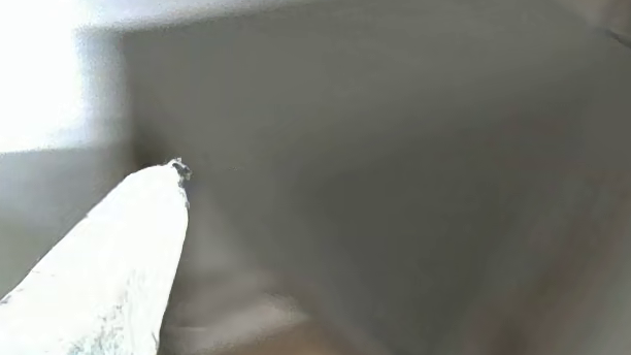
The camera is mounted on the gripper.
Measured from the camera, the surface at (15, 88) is 144 centimeters away.
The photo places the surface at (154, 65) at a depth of 50 centimeters.
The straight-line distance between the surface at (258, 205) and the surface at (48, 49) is 133 centimeters.
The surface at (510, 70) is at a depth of 54 centimeters.
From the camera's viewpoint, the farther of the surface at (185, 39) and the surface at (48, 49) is the surface at (48, 49).
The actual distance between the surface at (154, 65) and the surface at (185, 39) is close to 4 centimeters.
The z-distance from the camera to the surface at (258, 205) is 40 centimeters.
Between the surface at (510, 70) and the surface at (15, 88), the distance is 118 centimeters.
